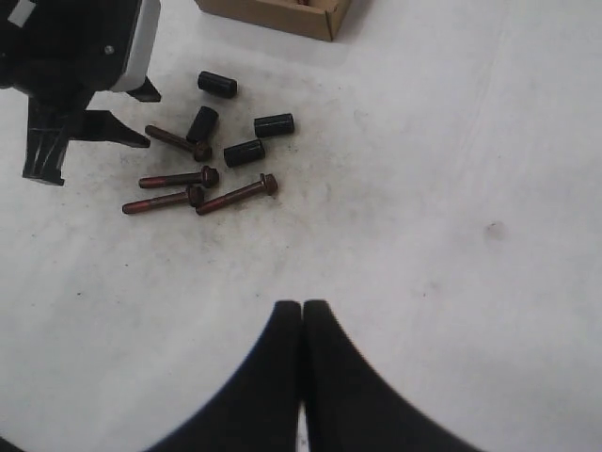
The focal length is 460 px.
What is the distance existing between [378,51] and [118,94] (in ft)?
0.854

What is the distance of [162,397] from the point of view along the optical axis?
36.0 cm

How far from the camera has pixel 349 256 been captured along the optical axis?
0.369 meters

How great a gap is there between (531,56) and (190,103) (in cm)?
31.0

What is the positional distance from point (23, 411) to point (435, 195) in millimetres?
379

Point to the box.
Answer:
[283,14]

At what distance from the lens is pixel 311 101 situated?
0.423 metres

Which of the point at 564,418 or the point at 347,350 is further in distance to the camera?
the point at 564,418

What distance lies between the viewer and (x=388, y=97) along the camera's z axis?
1.343 ft

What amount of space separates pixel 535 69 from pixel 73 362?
457 mm

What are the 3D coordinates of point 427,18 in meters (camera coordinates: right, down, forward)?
(0.116, -0.173, 0.428)

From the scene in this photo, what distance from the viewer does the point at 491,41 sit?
16.07 inches

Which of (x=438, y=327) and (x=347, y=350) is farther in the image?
(x=438, y=327)

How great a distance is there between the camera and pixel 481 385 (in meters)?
0.322

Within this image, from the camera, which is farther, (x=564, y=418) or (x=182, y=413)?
(x=182, y=413)

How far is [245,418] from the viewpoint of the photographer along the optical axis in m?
0.067

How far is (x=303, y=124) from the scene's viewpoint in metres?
0.416

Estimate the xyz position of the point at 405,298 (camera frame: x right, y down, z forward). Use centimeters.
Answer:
(7.9, 7.0, 35.0)

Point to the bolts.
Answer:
(236, 195)
